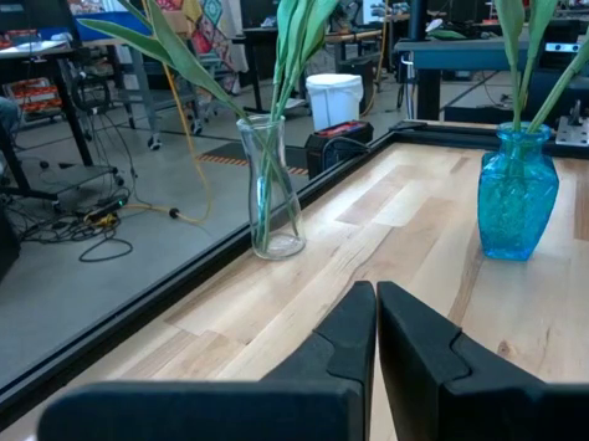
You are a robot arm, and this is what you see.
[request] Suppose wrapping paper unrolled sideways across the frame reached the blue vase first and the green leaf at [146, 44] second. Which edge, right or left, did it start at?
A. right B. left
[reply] A.
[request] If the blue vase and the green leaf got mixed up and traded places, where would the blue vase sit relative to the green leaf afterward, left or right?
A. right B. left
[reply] B.
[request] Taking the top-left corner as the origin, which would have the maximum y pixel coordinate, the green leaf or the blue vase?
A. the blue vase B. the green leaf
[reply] A.
